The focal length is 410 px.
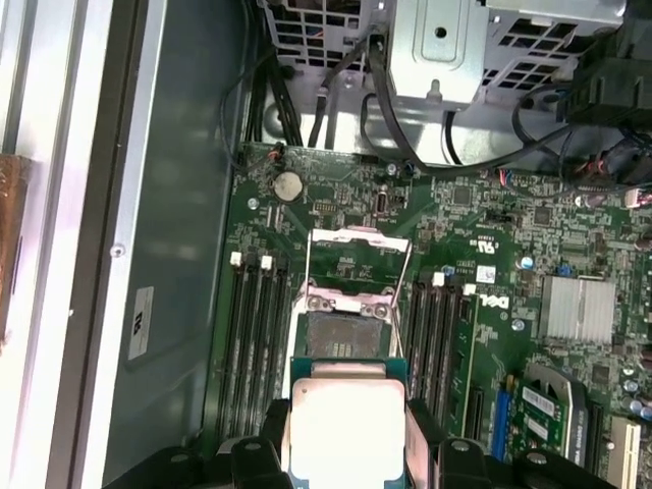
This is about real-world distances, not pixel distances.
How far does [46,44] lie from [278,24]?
0.203m

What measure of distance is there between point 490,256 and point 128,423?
0.240 meters

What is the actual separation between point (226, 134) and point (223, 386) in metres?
0.171

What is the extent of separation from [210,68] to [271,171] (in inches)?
3.38

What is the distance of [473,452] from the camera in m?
0.107

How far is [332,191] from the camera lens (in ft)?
0.939

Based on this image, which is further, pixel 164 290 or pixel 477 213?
pixel 477 213

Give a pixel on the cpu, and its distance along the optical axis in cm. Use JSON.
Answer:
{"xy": [346, 430], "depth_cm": 15.1}

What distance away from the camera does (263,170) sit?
28.7 cm

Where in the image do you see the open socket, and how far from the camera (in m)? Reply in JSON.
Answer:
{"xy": [342, 338], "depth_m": 0.279}

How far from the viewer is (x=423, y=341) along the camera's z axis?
0.912ft

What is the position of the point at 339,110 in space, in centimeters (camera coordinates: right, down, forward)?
(1.1, -10.5, 30.3)

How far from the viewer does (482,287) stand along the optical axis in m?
0.282

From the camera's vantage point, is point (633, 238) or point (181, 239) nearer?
point (181, 239)

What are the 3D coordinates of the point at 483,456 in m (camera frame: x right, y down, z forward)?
(0.042, 0.055, 0.106)

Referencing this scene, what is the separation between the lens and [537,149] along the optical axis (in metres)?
0.281

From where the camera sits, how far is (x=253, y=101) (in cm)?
30.3

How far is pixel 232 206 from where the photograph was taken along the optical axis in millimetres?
286

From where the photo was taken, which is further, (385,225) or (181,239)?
(385,225)
